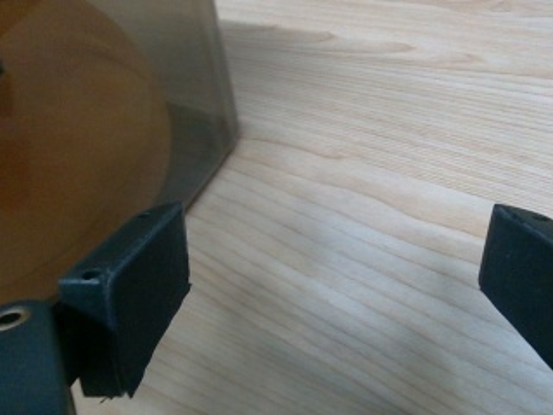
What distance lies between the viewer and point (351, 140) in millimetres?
175

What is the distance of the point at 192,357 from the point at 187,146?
0.081m

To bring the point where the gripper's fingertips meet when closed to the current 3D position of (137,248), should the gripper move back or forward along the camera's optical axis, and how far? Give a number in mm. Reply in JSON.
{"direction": "back", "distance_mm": 38}

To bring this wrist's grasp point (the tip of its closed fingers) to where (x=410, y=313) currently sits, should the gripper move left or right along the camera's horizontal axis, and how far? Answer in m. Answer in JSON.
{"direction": "right", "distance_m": 0.030}

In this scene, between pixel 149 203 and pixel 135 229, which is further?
pixel 149 203

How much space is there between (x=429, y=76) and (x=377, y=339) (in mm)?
142

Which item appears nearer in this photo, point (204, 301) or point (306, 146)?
point (204, 301)

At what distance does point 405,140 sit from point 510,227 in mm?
95

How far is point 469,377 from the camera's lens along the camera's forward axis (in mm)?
109

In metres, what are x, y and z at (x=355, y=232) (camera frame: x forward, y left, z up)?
(0.145, -0.031, -0.010)

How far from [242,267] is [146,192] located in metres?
0.045

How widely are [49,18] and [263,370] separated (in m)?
0.117

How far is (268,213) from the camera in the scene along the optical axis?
0.159 m

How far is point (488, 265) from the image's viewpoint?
8.8 cm

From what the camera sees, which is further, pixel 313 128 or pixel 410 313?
pixel 313 128

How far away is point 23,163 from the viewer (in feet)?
0.352

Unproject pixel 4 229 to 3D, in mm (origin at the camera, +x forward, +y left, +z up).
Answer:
(111, 77, -6)

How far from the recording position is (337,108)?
0.191 m

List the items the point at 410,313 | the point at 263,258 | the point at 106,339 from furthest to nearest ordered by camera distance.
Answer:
the point at 263,258 > the point at 410,313 > the point at 106,339

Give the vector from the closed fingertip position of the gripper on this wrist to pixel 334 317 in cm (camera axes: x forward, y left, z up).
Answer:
(1.5, -0.5, -3.1)

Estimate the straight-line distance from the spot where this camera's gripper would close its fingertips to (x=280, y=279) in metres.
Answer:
0.037

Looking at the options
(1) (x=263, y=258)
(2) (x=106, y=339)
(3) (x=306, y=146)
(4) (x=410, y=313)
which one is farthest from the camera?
(3) (x=306, y=146)

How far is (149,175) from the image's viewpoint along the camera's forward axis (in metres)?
0.138

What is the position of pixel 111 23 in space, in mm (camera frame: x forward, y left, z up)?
(112, 48, 54)

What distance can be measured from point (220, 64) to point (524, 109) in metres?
0.141

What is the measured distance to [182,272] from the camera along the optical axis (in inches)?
3.67

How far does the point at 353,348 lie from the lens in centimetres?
12.0
